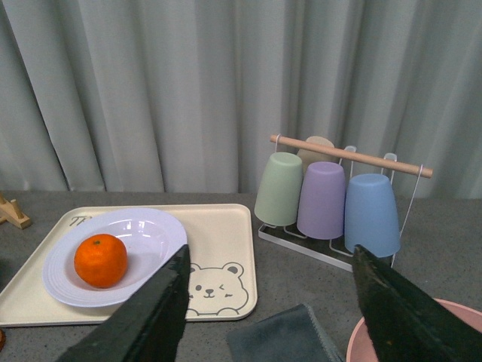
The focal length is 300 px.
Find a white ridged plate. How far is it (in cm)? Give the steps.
Pixel: (151, 233)
Opposite edges: (60, 300), (156, 209)
Apparent size = √((156 - 60)² + (300 - 209)²) = 132 px
Real size ≈ 22.1 cm
Depth = focal length × real size / apparent size = 300 × 22.1 / 132 = 50.2 cm
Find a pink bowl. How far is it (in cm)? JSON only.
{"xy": [360, 351], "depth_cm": 29.8}
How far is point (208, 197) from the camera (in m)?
0.689
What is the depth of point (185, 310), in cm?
9.4
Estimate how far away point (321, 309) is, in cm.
42.2
